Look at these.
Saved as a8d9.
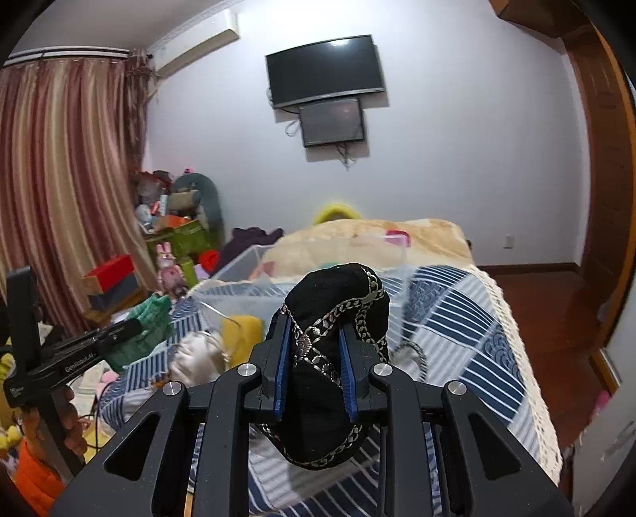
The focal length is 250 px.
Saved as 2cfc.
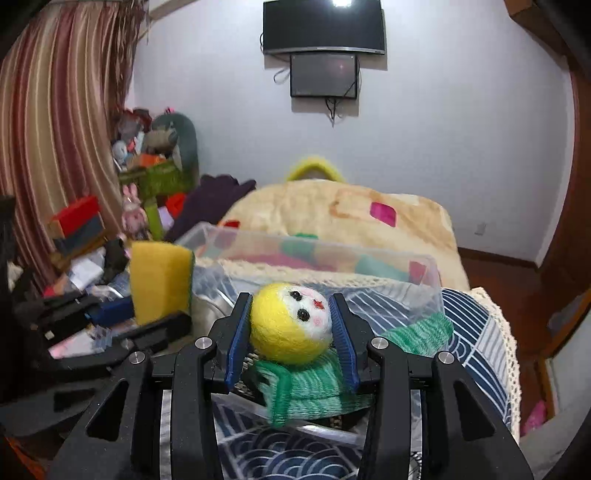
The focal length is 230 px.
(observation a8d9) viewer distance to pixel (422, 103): 116.9 cm.
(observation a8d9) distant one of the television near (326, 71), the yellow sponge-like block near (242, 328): The television.
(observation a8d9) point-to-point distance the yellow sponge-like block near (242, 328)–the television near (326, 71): 157.0 cm.
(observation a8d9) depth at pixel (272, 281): 44.0 cm.
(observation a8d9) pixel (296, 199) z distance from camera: 165.9 cm.
